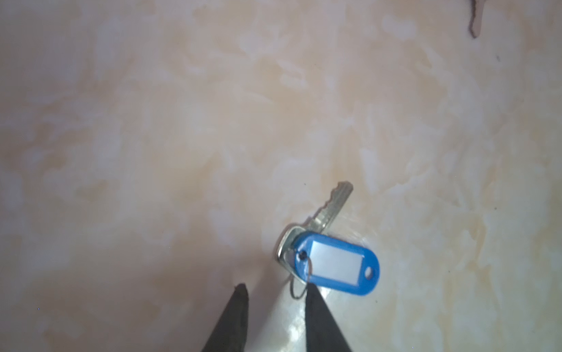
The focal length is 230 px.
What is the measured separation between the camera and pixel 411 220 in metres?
0.134

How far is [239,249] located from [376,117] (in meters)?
0.101

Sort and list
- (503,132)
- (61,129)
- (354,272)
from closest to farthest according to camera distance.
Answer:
(61,129)
(354,272)
(503,132)

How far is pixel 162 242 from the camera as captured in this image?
10.0 centimetres

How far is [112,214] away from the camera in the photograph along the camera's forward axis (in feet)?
0.315

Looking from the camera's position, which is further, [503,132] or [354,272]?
[503,132]

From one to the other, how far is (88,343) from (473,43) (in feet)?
0.861

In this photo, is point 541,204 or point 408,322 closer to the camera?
point 408,322

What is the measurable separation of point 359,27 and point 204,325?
0.551 ft

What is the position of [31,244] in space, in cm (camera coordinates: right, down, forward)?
(-9.8, 2.5, 8.8)

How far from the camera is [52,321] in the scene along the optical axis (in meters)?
0.089

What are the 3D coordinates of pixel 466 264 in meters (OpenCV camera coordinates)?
(0.110, 0.049, 0.142)

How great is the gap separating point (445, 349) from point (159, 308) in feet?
0.497

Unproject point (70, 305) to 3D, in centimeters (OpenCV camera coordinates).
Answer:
(-8.3, 4.8, 9.0)

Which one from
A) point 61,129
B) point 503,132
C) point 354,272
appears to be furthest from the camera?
point 503,132

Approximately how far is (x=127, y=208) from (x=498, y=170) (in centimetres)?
21.6

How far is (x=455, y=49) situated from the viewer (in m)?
0.153

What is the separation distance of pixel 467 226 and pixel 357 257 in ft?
0.258

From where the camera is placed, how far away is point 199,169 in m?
0.106

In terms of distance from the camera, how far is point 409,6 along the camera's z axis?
14.6 cm

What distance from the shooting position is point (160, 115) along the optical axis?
103mm

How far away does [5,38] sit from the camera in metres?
0.090
